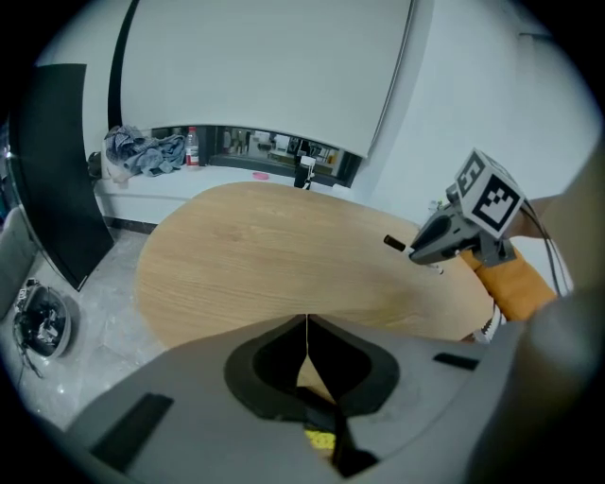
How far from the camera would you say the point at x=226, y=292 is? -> approximately 14.0 centimetres
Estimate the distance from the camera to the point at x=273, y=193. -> approximately 38.7 centimetres
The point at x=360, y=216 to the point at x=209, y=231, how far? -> approximately 39.4 centimetres
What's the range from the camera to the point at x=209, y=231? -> approximately 20.6 centimetres
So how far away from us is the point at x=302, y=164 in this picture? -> approximately 61.7 centimetres
